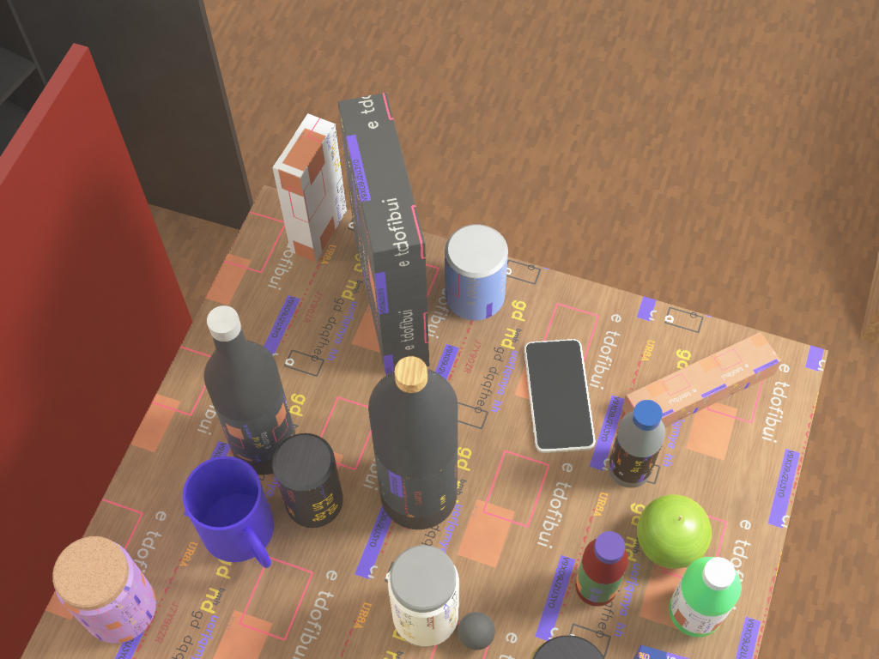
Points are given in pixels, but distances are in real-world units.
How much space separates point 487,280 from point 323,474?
0.307 meters

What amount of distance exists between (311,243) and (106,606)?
0.511m

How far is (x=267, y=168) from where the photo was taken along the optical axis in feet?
9.051

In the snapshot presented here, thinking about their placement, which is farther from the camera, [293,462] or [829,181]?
[829,181]

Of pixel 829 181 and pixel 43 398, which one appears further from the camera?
pixel 829 181

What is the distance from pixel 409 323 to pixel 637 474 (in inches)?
12.00

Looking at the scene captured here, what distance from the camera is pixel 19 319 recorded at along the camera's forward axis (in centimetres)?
154.2

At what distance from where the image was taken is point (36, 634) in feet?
4.395

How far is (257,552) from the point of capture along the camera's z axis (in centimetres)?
129.6

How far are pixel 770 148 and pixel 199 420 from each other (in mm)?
1744

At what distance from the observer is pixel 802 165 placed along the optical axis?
2.750 meters

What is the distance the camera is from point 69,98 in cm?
149.9

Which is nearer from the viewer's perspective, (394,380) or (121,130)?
(394,380)

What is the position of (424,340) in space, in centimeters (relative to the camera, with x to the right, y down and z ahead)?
(-1.7, 1.2, 143.0)

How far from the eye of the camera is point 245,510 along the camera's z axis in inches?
55.15

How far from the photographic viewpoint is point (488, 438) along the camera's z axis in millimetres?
1446

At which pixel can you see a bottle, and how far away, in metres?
[245, 392], 1.253 metres

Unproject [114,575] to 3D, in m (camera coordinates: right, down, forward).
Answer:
(-0.324, 0.245, 1.232)
